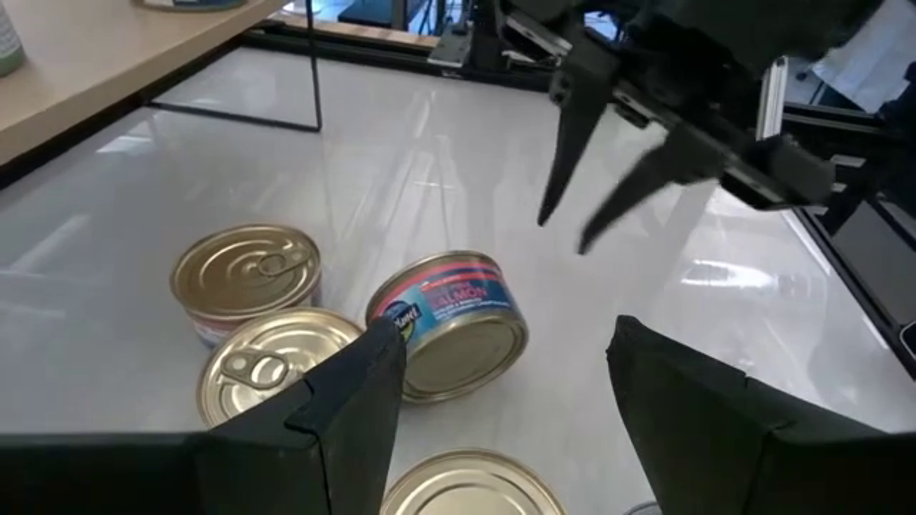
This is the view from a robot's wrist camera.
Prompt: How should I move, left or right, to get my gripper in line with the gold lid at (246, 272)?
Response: The gold lid at (246, 272)? left.

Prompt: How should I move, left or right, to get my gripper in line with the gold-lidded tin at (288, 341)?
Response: The gold-lidded tin at (288, 341)? left.

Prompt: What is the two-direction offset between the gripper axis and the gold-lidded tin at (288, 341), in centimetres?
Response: It's 10.4 centimetres to the left and 6.8 centimetres down in the gripper's frame.

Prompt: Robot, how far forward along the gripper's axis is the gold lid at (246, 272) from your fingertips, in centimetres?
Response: Estimated 16.8 centimetres.

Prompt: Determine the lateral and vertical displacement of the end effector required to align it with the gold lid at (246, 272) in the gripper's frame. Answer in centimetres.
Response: Aligning the claw with the gold lid at (246, 272) in the tool frame takes 14.3 centimetres to the left and 4.7 centimetres down.

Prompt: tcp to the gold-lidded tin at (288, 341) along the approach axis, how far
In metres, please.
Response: 0.121 metres more.

